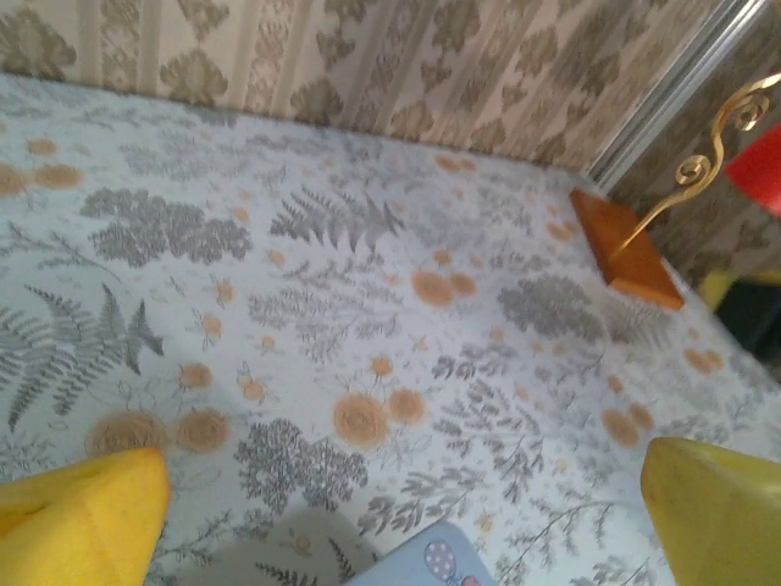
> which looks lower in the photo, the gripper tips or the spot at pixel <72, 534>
the spot at pixel <72, 534>
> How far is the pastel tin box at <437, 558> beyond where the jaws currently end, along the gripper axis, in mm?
74 millimeters
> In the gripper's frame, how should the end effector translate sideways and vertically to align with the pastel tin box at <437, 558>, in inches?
right: 0.7 inches, down: 5.3 inches
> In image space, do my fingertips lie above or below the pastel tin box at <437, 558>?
above
